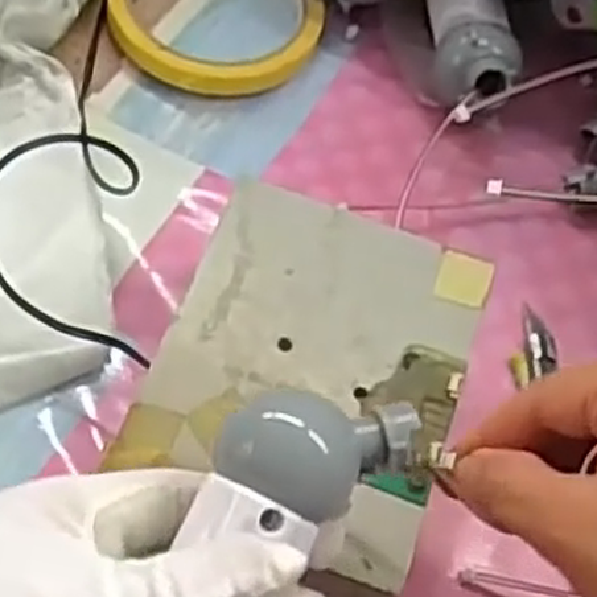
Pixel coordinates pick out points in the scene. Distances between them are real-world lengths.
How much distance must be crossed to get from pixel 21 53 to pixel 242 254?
5.97 inches

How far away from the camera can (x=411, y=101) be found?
18.53 inches

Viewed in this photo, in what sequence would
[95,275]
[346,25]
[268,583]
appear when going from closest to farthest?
[268,583] < [95,275] < [346,25]

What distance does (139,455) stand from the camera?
0.298 metres

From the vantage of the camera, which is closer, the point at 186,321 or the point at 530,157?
the point at 186,321

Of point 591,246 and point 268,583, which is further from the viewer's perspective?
point 591,246

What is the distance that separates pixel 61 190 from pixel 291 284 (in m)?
0.104

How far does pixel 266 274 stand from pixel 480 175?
0.483 ft

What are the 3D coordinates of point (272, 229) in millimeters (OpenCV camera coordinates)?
(-9, -23, 352)

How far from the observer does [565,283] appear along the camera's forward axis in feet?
1.396

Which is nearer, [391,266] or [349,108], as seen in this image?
[391,266]

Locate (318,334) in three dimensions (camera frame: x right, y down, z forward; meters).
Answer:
(0.006, 0.012, 0.333)

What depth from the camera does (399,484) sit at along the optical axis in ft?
1.009

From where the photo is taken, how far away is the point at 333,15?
1.585ft

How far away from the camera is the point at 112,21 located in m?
0.460

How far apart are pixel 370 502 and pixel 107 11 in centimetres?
26.4

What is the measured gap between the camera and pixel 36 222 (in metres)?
0.377

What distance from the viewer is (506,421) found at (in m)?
0.301

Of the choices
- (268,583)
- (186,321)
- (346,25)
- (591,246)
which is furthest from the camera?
(346,25)

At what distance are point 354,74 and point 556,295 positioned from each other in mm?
132

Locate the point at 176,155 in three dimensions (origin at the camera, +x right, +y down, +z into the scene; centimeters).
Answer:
(-5.0, -5.8, 43.3)

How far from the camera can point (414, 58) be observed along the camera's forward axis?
1.574 ft

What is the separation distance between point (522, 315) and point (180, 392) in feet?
0.514
